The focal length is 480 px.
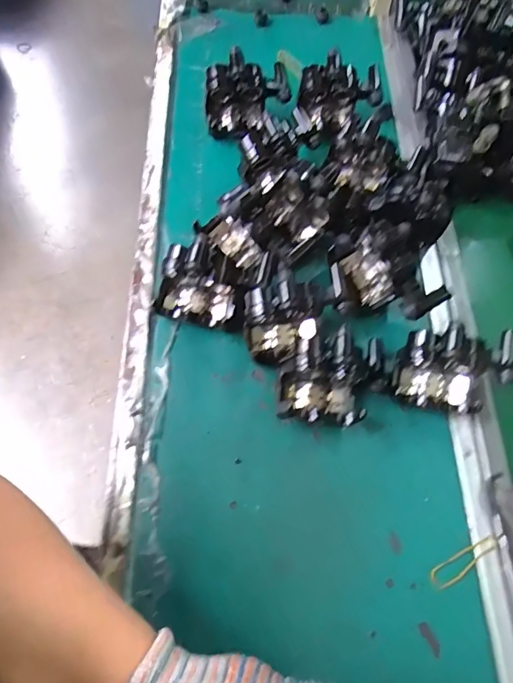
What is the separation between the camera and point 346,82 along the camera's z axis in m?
0.511

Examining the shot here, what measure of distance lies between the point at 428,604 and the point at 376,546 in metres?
0.051

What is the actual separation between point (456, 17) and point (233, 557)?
659mm

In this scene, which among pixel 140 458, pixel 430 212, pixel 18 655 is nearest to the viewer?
pixel 18 655

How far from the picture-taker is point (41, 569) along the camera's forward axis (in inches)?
9.84

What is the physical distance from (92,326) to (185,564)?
0.998 m

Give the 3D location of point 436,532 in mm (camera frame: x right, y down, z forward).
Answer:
(139, 148, 369)

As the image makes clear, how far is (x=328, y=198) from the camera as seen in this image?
0.441 metres

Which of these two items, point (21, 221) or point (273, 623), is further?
point (21, 221)

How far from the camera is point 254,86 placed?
0.514 meters

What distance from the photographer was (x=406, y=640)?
336 millimetres

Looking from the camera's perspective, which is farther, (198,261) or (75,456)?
(75,456)

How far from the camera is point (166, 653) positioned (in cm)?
23.0

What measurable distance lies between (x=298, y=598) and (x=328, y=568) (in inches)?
1.20

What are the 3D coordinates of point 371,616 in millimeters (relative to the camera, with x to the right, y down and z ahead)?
(83, 198, 343)

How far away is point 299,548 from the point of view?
36.1 centimetres

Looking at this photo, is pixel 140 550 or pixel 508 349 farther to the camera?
pixel 508 349

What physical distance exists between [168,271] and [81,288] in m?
1.024

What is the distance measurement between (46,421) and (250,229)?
88.8cm

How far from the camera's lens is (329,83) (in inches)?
19.93

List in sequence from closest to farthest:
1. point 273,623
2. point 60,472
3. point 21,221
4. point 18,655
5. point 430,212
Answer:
1. point 18,655
2. point 273,623
3. point 430,212
4. point 60,472
5. point 21,221

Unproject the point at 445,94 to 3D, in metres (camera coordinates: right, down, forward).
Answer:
(0.216, -0.283, 0.547)

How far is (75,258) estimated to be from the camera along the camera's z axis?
1.363 meters
